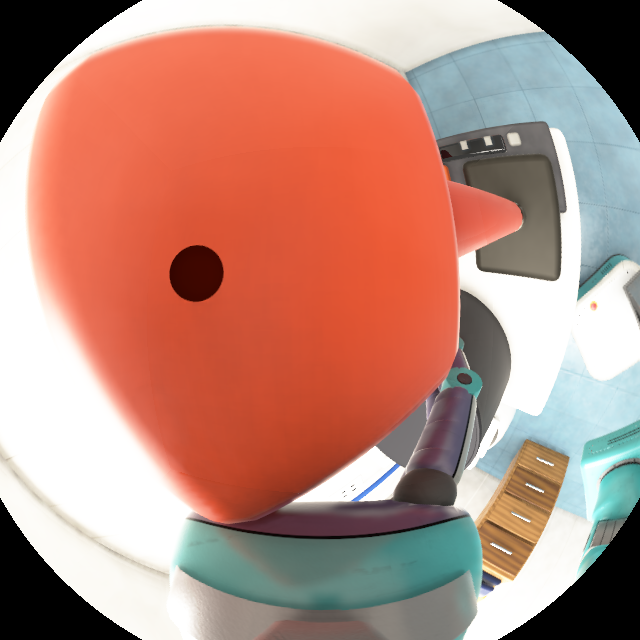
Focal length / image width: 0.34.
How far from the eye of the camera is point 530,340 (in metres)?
0.309

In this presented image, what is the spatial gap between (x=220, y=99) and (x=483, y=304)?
522 mm

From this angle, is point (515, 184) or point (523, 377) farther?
point (523, 377)

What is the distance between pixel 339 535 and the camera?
0.080 feet

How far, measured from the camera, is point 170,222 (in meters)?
0.014

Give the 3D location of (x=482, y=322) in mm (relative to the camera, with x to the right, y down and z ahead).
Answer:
(312, 5, 344)

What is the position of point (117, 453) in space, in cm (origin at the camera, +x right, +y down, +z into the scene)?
(-65.5, 43.2, 40.0)

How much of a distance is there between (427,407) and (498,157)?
0.419 m

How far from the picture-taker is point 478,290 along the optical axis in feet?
1.285

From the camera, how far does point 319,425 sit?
0.090 ft

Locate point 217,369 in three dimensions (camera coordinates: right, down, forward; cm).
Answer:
(-1.0, 0.5, 1.9)

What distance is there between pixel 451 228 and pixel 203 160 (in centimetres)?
4.4

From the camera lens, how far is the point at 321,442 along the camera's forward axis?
0.028 metres

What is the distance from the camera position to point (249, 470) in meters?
0.023

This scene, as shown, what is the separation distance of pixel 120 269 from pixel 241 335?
13mm

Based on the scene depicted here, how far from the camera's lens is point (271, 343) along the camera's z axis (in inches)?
0.85

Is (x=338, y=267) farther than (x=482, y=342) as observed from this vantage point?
No

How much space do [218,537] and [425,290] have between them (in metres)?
0.059

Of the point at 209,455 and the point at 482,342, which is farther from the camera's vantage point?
the point at 482,342

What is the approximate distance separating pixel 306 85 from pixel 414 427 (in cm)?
47.8

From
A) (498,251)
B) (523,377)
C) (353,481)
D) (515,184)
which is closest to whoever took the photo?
(515,184)

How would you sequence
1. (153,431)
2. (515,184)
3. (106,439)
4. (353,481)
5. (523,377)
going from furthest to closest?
1. (353,481)
2. (106,439)
3. (523,377)
4. (515,184)
5. (153,431)

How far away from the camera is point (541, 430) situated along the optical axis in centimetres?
82.5
